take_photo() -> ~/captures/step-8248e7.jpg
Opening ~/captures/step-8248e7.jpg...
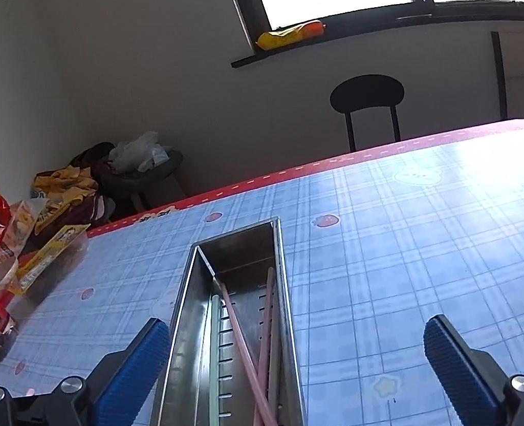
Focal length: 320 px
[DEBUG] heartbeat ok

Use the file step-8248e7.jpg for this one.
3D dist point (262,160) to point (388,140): 50.4 centimetres
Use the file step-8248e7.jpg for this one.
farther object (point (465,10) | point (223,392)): point (465,10)
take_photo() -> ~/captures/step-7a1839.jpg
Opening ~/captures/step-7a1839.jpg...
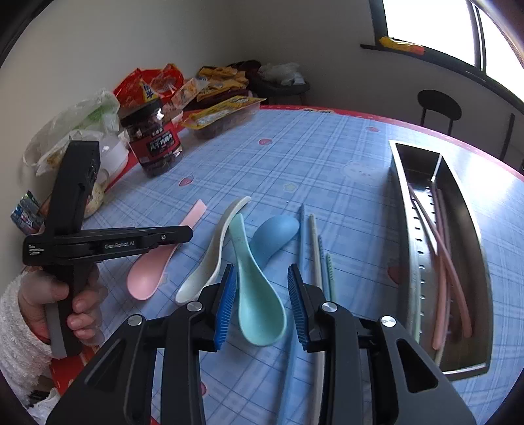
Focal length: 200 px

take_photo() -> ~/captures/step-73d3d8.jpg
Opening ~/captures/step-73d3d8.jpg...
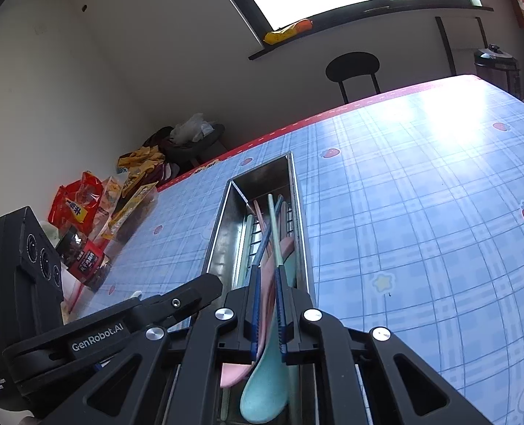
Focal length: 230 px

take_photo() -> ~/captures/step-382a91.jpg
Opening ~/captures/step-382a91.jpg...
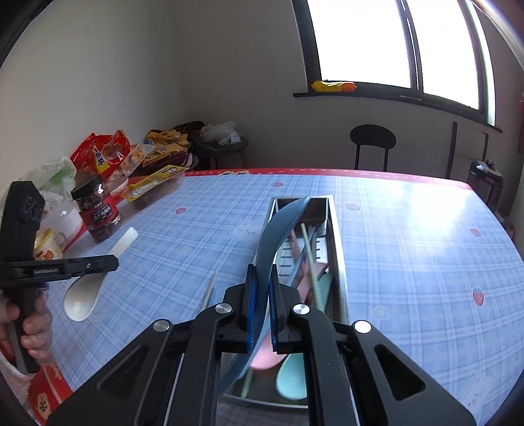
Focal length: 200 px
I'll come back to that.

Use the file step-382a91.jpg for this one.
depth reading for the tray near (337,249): 20.7 centimetres
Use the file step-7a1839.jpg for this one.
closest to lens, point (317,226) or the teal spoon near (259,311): the teal spoon near (259,311)
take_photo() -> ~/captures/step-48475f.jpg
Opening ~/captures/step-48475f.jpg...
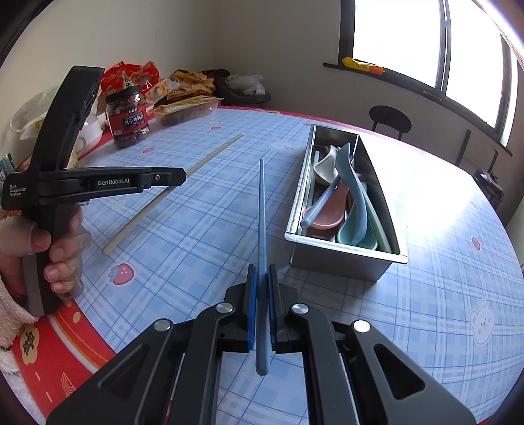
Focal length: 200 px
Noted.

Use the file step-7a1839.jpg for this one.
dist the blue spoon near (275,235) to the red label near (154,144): 28.7 centimetres
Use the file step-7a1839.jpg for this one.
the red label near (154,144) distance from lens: 31.7 centimetres
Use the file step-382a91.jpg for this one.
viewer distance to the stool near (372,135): 82.6 centimetres
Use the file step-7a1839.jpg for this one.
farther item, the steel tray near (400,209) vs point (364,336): the steel tray near (400,209)
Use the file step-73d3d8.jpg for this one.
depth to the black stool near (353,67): 74.2 centimetres
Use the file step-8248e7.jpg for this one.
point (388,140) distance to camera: 112.4 centimetres
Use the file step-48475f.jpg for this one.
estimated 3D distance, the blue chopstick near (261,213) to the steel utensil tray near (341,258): 8.0 centimetres
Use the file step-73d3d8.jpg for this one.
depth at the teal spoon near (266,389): 10.7 centimetres
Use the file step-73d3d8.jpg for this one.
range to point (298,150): 35.7 centimetres
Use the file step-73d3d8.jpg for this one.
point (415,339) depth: 10.1 centimetres
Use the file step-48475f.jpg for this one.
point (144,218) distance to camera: 20.5 centimetres
